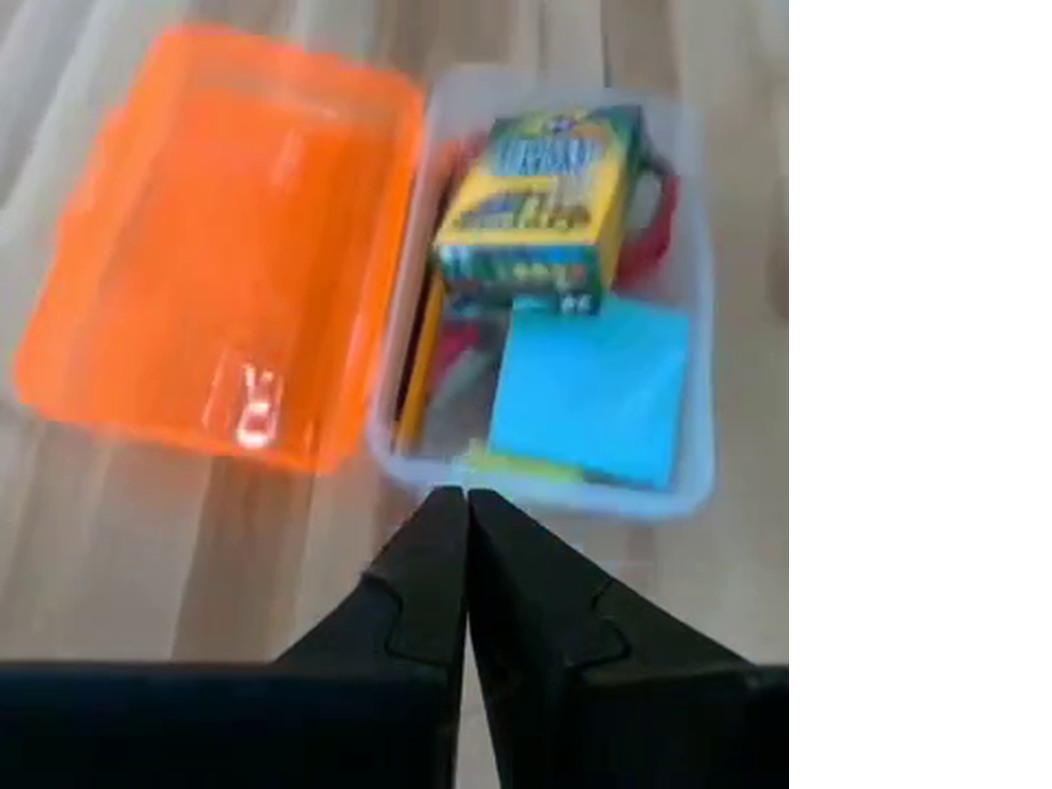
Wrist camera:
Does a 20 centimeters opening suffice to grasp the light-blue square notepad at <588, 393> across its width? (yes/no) Yes.
